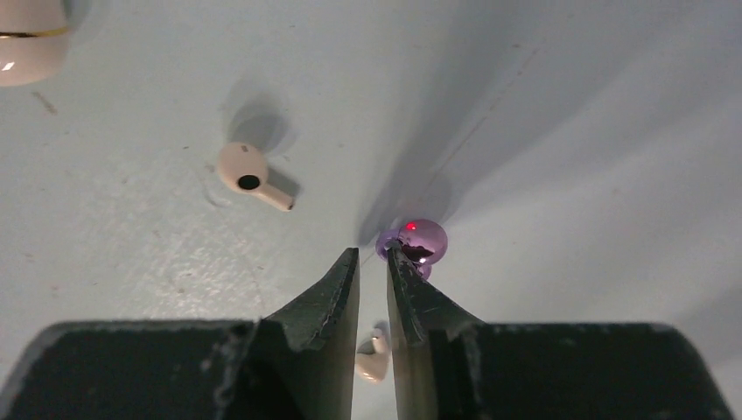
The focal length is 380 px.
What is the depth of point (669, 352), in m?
0.033
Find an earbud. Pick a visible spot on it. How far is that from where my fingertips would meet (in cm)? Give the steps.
Where the fingertips would meet: pixel (372, 255), depth ≈ 14.9 cm
Earbud: pixel (241, 165), depth ≈ 11.5 cm
Forward = object depth - fingertip depth = 11.5 - 14.9 = -3.4 cm
Right of the fingertips ≈ -4.0 cm
Down from the fingertips ≈ -3.1 cm
Distance = √(forward² + right² + down²) = √((-3.4)² + (-4.0)² + (-3.1)²) = 6.1 cm
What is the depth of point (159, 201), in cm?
13.5
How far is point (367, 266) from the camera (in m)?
0.161
